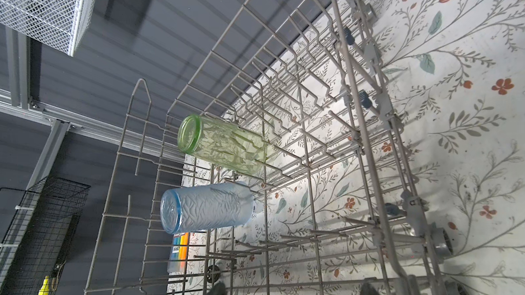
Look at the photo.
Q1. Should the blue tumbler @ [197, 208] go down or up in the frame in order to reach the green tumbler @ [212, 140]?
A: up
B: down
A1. A: up

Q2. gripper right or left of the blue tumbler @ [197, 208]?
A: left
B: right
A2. B: right

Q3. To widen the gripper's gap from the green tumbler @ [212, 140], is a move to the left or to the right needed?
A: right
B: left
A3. A: right

